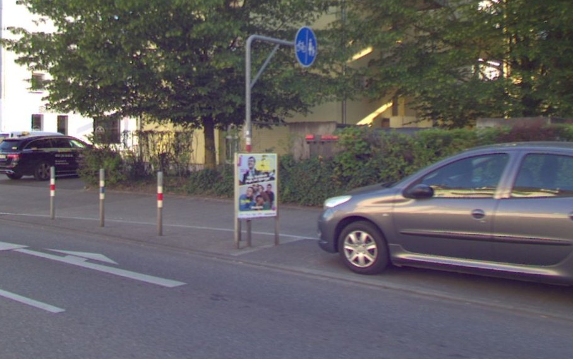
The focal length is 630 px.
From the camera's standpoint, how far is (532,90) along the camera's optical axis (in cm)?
1685

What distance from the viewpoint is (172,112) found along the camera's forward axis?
605 inches

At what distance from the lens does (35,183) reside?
1890cm

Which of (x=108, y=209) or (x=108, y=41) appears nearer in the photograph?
(x=108, y=209)

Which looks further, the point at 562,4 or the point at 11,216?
the point at 562,4

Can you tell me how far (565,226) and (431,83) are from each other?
435 inches

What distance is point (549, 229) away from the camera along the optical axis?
19.8 feet

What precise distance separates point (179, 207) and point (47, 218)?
2.69m

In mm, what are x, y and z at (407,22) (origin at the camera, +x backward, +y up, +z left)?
(-20467, 4882, -3794)

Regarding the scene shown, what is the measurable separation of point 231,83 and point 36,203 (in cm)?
540

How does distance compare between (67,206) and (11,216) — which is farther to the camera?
(67,206)

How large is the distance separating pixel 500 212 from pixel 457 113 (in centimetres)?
1161

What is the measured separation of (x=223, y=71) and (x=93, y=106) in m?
4.40

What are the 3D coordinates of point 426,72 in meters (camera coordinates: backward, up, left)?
(-19.14, 3.09, -4.05)

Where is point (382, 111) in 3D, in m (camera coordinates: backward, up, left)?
(-23.13, 2.39, -3.36)

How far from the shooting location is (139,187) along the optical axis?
1575cm

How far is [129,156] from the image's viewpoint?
15.8 metres

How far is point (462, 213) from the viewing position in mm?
6513

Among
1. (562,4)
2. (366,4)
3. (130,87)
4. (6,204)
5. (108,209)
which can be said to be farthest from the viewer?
(366,4)

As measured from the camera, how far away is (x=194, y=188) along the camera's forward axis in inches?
566

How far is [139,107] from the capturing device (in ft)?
54.4

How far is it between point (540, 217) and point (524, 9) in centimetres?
1163

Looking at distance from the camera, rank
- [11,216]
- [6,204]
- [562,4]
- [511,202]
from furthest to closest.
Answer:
[562,4]
[6,204]
[11,216]
[511,202]
